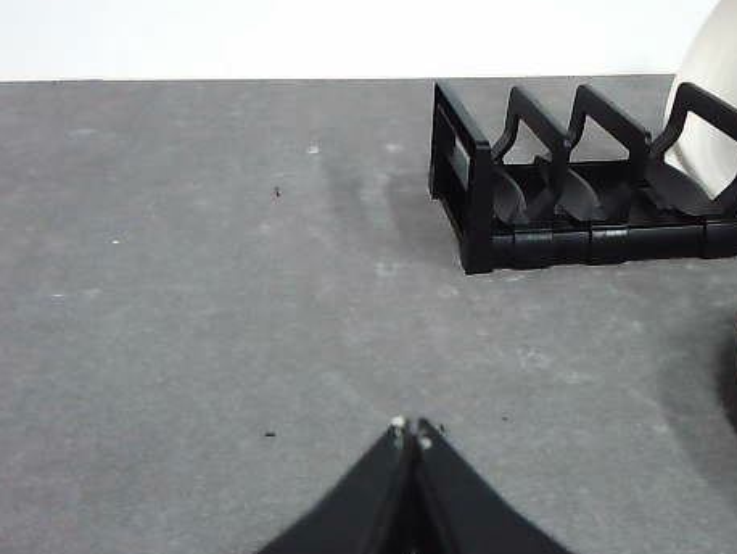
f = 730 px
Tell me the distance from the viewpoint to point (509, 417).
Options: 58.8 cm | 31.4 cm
31.4 cm
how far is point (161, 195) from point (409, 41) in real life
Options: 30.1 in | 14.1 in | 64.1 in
14.1 in
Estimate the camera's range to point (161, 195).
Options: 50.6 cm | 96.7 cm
50.6 cm
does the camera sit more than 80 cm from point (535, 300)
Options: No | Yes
No
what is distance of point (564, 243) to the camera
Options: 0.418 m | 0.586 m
0.418 m
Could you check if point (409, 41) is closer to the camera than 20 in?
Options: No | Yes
No
